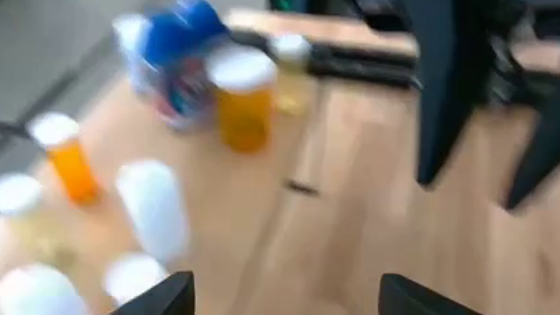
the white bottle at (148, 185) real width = 3 centimeters
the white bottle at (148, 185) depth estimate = 25 centimeters
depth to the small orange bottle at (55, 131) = 29 centimeters
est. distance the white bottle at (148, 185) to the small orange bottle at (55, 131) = 9 centimeters
